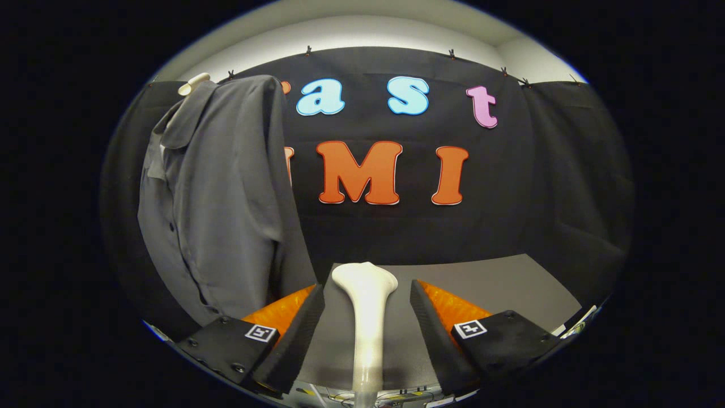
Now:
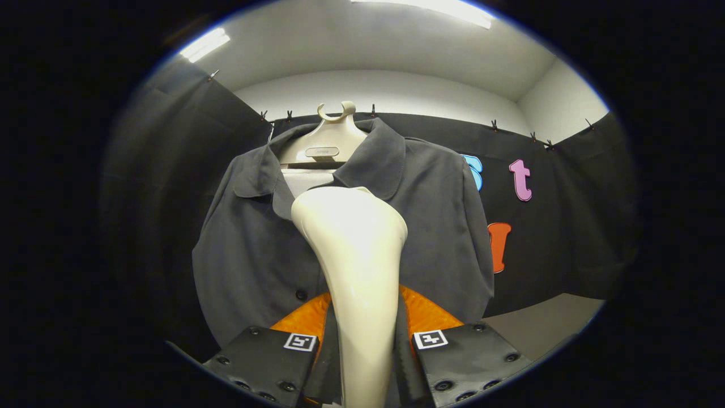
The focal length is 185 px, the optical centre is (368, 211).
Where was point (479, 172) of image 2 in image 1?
[424, 93]
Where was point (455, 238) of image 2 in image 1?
[222, 170]
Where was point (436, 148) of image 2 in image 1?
[237, 86]
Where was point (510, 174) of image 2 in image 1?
[468, 99]
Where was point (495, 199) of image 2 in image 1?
[444, 120]
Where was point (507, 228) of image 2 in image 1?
[463, 153]
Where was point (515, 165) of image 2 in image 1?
[475, 90]
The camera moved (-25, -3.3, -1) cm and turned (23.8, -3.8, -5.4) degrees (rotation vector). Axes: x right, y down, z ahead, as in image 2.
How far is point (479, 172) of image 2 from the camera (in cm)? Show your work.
Match in image 1: (424, 93)
Lens distortion: too large to triangulate
Depth by eye ≈ 91.4 cm
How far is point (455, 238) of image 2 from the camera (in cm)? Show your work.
Match in image 1: (222, 170)
Lens distortion: too large to triangulate
Depth by eye ≈ 19.0 cm
